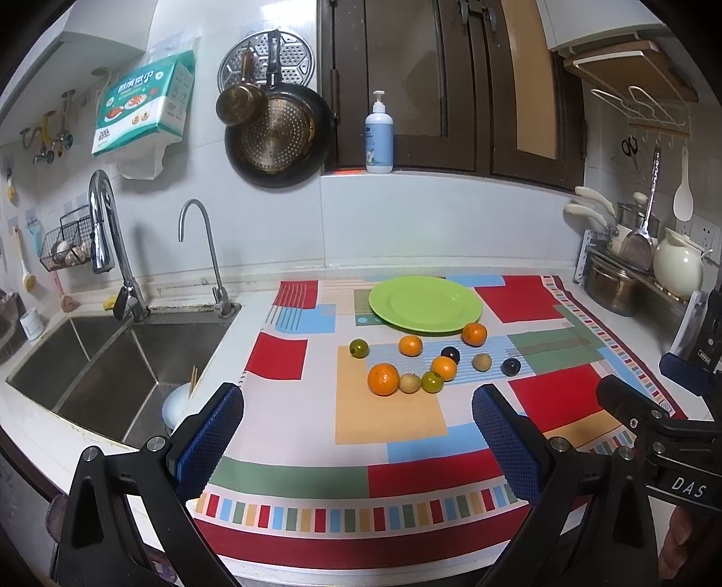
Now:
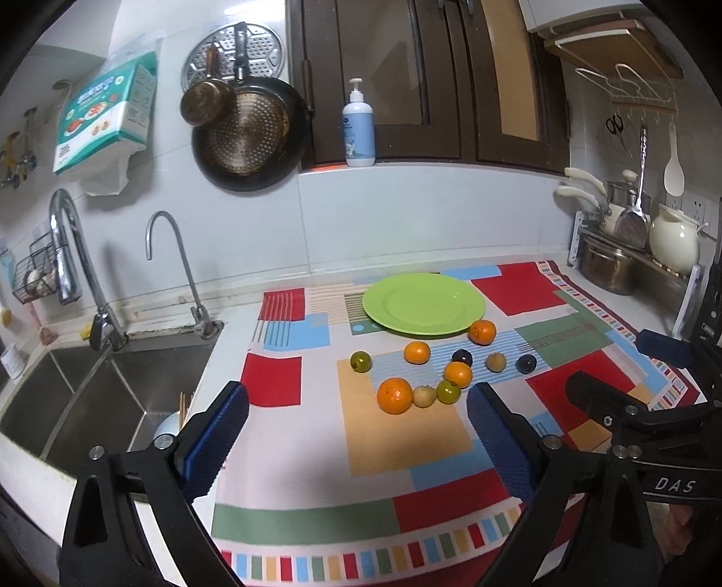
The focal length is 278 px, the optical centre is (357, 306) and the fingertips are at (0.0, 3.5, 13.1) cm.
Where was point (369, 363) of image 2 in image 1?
[366, 350]
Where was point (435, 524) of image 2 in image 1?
[401, 495]
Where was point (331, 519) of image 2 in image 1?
[310, 477]
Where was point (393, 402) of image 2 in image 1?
[380, 384]
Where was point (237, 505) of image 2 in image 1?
[229, 456]
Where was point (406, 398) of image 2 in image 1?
[393, 382]
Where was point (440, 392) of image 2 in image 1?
[424, 381]
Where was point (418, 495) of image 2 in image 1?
[390, 467]
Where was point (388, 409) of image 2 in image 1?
[375, 390]
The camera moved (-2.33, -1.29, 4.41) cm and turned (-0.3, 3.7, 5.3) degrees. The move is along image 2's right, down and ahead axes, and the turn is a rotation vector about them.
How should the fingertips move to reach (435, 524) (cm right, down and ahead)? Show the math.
Same point in image 1: (401, 495)
Lens distortion: too large to triangulate
Depth by eye ≈ 17.6 cm
Right of the camera ≈ 6.6 cm
Down from the camera ≈ 18.7 cm
From the fingertips = (right, down, depth) - fingertips = (6.6, 18.7, 17.6) - (0.0, 3.5, 13.1) = (6.6, 15.2, 4.5) cm
Would the fingertips close on that exact spot? no
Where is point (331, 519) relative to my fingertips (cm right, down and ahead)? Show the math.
Same point in image 1: (310, 477)
Lens distortion: too large to triangulate
Depth by eye ≈ 19.0 cm
Right of the camera ≈ -2.3 cm
Down from the camera ≈ 18.6 cm
From the fingertips = (right, down, depth) - fingertips = (-2.3, 18.6, 19.0) - (0.0, 3.5, 13.1) = (-2.3, 15.1, 5.9) cm
Would the fingertips close on that exact spot? no
